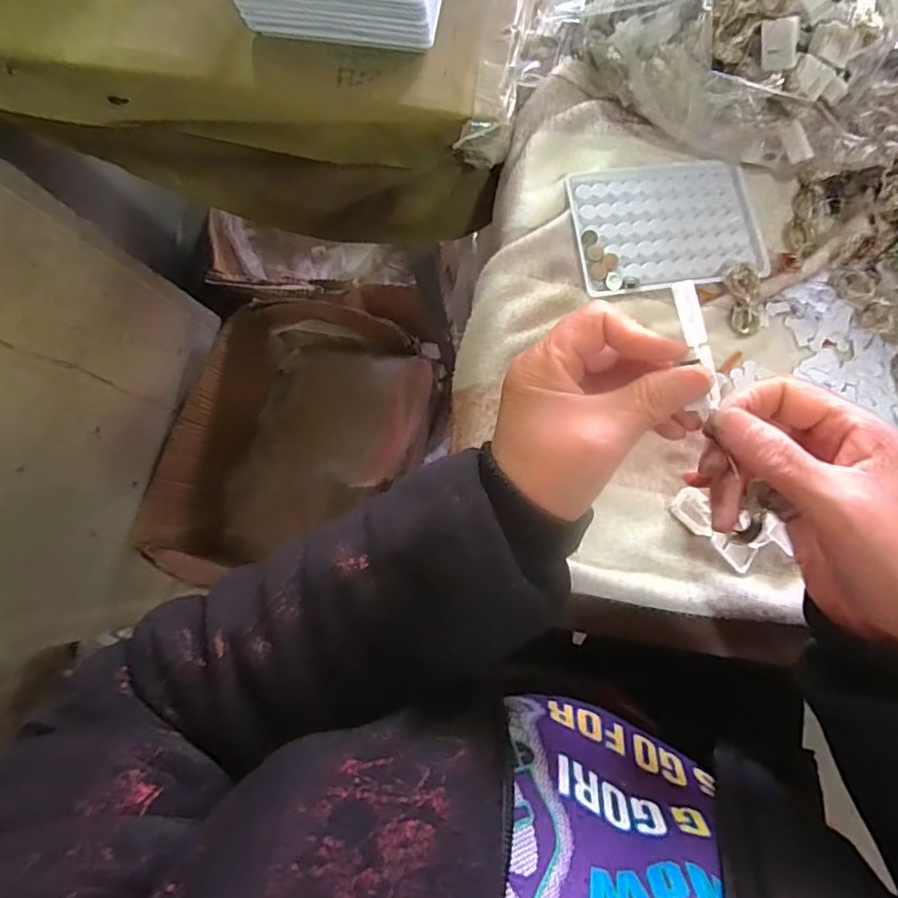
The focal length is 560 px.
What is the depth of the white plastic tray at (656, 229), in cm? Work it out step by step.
Edges: (575, 241), (753, 217)
Physical span ≈ 12.4 cm
Apparent span = √((753 − 575)² + (241 − 217)²) = 180 px
Distance = focal length × physical span / apparent span = 560 × 12.4 / 180 = 38.6 cm
